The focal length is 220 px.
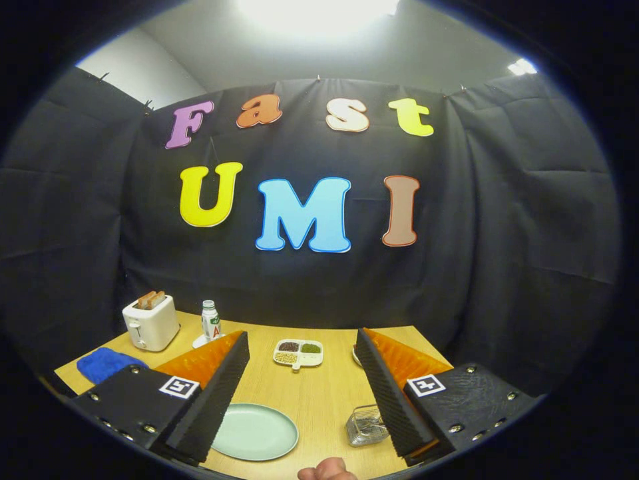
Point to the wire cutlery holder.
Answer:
(364, 425)

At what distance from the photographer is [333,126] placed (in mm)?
821

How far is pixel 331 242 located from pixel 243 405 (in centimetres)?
67.8

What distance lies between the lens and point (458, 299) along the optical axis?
81.0 centimetres

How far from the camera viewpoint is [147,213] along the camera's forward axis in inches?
33.25

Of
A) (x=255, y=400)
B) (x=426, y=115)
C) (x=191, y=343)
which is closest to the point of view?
(x=255, y=400)

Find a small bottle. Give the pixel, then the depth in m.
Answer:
(210,321), 0.578 m

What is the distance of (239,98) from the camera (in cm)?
82.7

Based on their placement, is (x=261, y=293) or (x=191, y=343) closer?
(x=191, y=343)

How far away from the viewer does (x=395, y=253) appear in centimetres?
82.2

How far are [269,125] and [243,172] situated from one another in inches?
10.97

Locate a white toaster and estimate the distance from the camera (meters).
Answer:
(151, 323), 0.473 meters

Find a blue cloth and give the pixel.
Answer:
[104,365]

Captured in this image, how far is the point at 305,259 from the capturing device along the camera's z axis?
0.82m

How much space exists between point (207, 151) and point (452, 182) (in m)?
1.12

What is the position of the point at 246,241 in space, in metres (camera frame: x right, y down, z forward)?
(-0.288, 0.003, 0.832)

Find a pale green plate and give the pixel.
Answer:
(257, 431)

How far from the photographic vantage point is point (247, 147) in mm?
830

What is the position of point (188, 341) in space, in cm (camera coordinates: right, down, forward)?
(-46.2, 41.8, 59.8)

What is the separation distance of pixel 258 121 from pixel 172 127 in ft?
1.74

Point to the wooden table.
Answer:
(321,393)

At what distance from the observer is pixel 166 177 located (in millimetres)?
841
